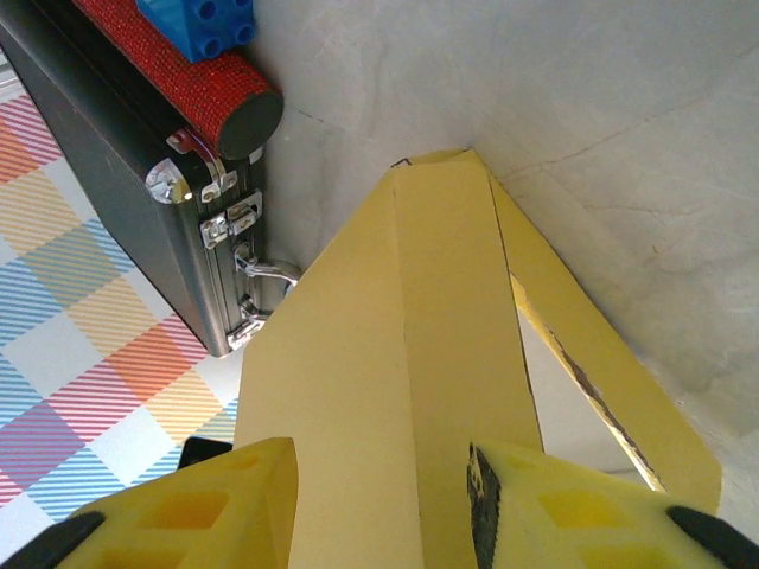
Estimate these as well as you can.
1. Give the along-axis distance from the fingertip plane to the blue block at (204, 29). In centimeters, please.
13.8 cm
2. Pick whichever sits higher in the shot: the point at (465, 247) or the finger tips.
the point at (465, 247)
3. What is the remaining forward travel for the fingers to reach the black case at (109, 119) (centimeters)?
16.8 cm
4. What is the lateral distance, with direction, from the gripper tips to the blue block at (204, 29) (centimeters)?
6.8 cm to the left
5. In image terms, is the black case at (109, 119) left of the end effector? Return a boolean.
true
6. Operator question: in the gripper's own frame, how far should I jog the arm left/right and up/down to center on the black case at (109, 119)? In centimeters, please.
13.0 cm to the left, 4.6 cm up
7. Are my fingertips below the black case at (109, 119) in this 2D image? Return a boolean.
true
